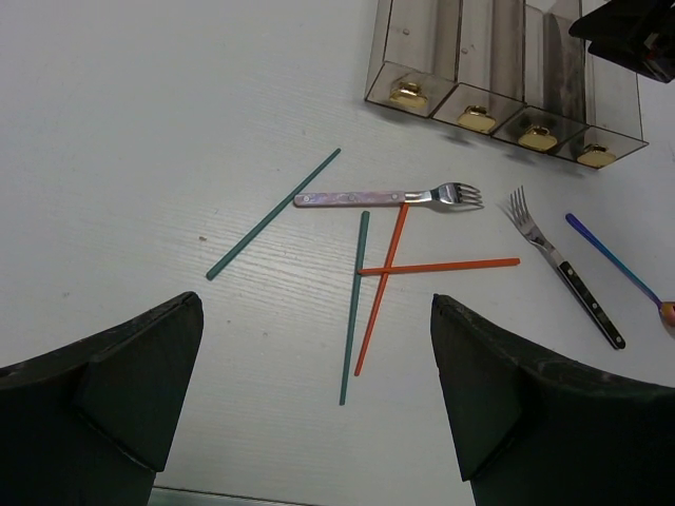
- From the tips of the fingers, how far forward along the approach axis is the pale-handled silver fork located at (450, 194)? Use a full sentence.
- Only counting the approach direction, the pale-handled silver fork located at (450, 194) is forward of the fingertip plane by 246 mm.
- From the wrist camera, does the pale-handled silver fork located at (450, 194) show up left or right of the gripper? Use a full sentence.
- Horizontally, the pale-handled silver fork located at (450, 194) is offset from the gripper to the right.
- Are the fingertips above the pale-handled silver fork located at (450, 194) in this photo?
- No.
